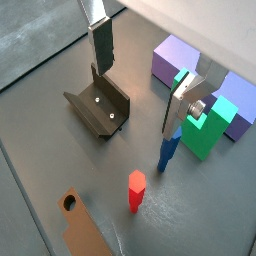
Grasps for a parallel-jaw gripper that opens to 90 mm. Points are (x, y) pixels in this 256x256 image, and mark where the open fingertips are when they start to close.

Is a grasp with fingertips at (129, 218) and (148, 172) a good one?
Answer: Yes

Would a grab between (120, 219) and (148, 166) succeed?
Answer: Yes

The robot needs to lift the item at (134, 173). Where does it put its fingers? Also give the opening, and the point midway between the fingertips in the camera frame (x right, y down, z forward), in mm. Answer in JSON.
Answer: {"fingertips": [[121, 187], [151, 195]], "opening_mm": 42, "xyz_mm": [15, 66, 213]}

